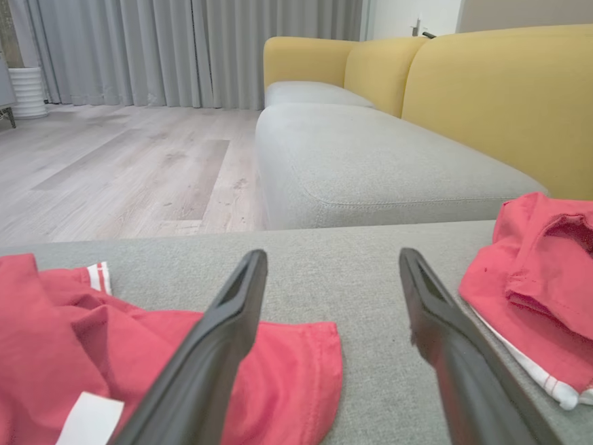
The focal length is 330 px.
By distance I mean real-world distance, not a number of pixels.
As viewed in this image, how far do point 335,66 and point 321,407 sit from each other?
8.948ft

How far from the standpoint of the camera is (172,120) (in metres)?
2.746

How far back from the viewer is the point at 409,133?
0.933 meters

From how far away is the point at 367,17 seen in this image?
2.985 metres

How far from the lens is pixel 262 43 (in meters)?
3.229

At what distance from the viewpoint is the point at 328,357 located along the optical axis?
190mm

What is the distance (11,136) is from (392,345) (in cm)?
270.9

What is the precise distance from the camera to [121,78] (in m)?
3.240

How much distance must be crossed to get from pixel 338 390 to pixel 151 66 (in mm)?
3668

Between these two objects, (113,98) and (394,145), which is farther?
(113,98)

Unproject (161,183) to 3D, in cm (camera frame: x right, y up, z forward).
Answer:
(-58.8, 17.1, 151.6)

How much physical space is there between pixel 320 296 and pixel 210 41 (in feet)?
11.487

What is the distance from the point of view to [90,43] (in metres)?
3.091

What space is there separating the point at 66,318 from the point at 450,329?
0.576ft

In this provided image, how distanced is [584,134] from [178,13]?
3.383 meters

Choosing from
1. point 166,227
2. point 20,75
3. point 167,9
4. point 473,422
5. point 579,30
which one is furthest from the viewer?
point 167,9

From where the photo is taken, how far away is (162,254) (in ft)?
1.042

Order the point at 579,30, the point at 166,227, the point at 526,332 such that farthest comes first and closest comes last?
the point at 166,227 → the point at 579,30 → the point at 526,332

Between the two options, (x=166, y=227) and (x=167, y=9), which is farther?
(x=167, y=9)

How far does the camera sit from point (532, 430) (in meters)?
0.051

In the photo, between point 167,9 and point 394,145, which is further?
point 167,9

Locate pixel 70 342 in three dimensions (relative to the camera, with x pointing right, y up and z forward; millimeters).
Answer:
(-101, -54, 154)

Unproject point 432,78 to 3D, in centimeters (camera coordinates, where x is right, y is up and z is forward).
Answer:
(53.2, 56.7, 126.0)
